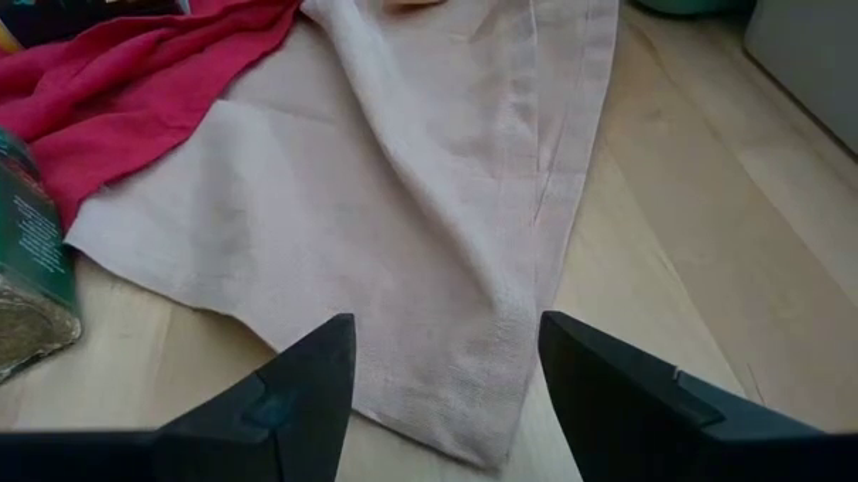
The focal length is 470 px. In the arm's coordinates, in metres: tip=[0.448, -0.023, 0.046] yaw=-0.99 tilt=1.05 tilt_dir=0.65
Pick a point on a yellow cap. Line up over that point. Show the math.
Yellow cap: pixel (9, 40)
Where the gripper would land: (457, 404)
Offset right in the image ~ -0.244 m
Offset up in the image ~ 0.210 m
Image right, in the arm's axes = (cos(yaw), sin(yaw)) = (cos(-0.99), sin(-0.99)) = (0.549, -0.836)
Image up, in the arm's axes = (-sin(yaw), cos(yaw)) = (0.836, 0.549)
Move = offset right * image right + offset up * image up = -0.244 * (0.549, -0.836) + 0.210 * (0.836, 0.549) = (0.042, 0.319) m
Target = tip + move = (0.448, -0.023) + (0.042, 0.319) = (0.490, 0.296) m
Distance to move = sqrt(0.042**2 + 0.319**2) = 0.322 m
Lined up already (within 0.02 m)? 0.322 >= 0.02, so no
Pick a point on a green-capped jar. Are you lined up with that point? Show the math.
Green-capped jar: pixel (14, 318)
Where the gripper would land: (457, 404)
Offset right in the image ~ -0.142 m
Offset up in the image ~ 0.025 m
Image right, in the arm's axes = (cos(yaw), sin(yaw)) = (cos(-0.99), sin(-0.99)) = (0.549, -0.836)
Image up, in the arm's axes = (-sin(yaw), cos(yaw)) = (0.836, 0.549)
Move = offset right * image right + offset up * image up = -0.142 * (0.549, -0.836) + 0.025 * (0.836, 0.549) = (-0.057, 0.132) m
Target = tip + move = (0.448, -0.023) + (-0.057, 0.132) = (0.391, 0.109) m
Distance to move = sqrt((-0.057)**2 + 0.132**2) = 0.144 m
Lined up (within 0.02 m)? 0.144 >= 0.02, so no
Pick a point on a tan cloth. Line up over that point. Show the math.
Tan cloth: pixel (365, 193)
Where the gripper would land: (457, 404)
Offset right in the image ~ -0.033 m
Offset up in the image ~ 0.091 m
Image right, in the arm's axes = (cos(yaw), sin(yaw)) = (cos(-0.99), sin(-0.99)) = (0.549, -0.836)
Image up, in the arm's axes = (-sin(yaw), cos(yaw)) = (0.836, 0.549)
Move = offset right * image right + offset up * image up = -0.033 * (0.549, -0.836) + 0.091 * (0.836, 0.549) = (0.058, 0.078) m
Target = tip + move = (0.448, -0.023) + (0.058, 0.078) = (0.506, 0.055) m
Distance to move = sqrt(0.058**2 + 0.078**2) = 0.097 m
Lined up already (within 0.02 m)? 0.097 >= 0.02, so no
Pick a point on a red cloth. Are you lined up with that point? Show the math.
Red cloth: pixel (102, 97)
Where the gripper would land: (457, 404)
Offset right in the image ~ -0.181 m
Offset up in the image ~ 0.171 m
Image right, in the arm's axes = (cos(yaw), sin(yaw)) = (cos(-0.99), sin(-0.99)) = (0.549, -0.836)
Image up, in the arm's axes = (-sin(yaw), cos(yaw)) = (0.836, 0.549)
Move = offset right * image right + offset up * image up = -0.181 * (0.549, -0.836) + 0.171 * (0.836, 0.549) = (0.044, 0.245) m
Target = tip + move = (0.448, -0.023) + (0.044, 0.245) = (0.492, 0.222) m
Distance to move = sqrt(0.044**2 + 0.245**2) = 0.249 m
Lined up (within 0.02 m)? 0.249 >= 0.02, so no
